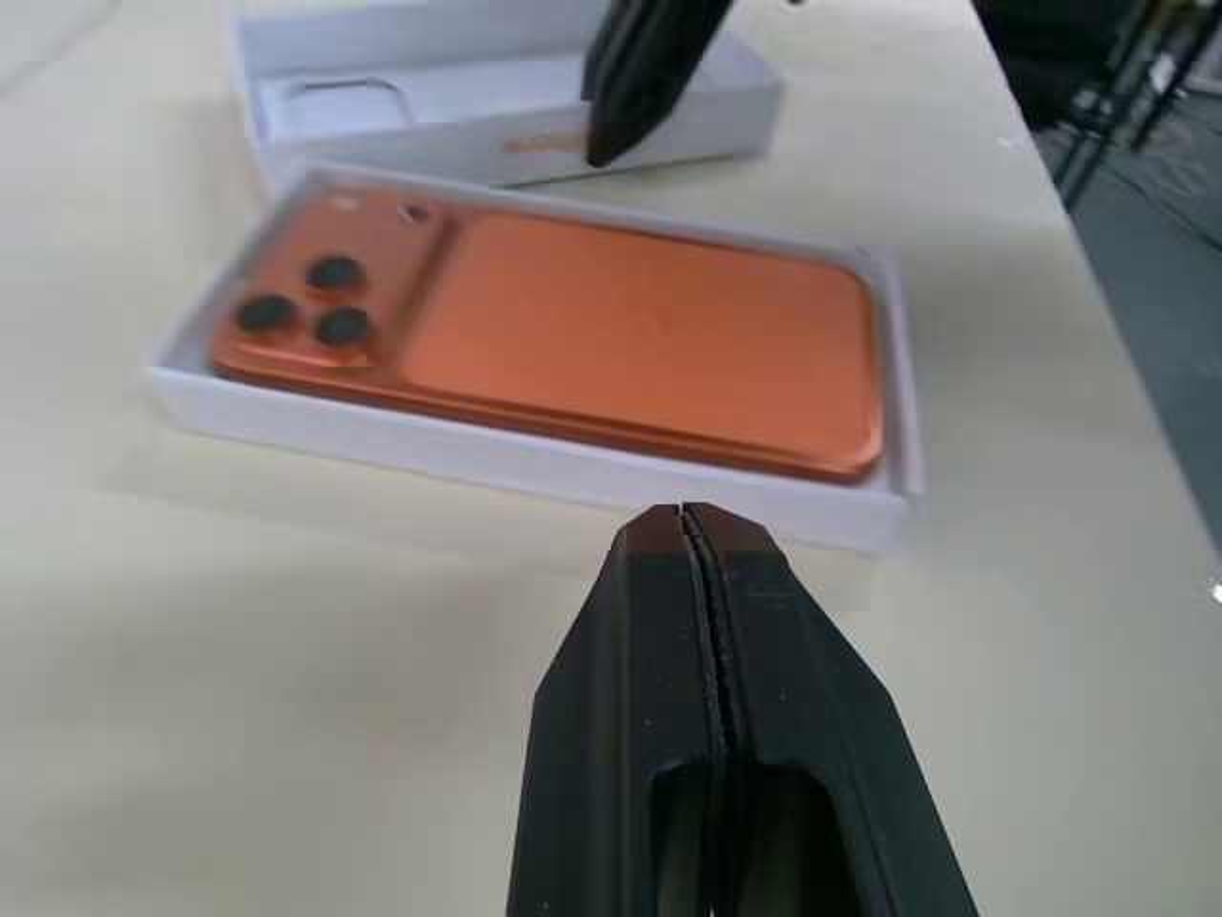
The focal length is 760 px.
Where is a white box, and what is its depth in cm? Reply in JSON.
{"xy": [863, 514], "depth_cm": 16.9}
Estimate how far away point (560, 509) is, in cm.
17.6
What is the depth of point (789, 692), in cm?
6.1
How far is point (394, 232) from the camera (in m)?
0.20
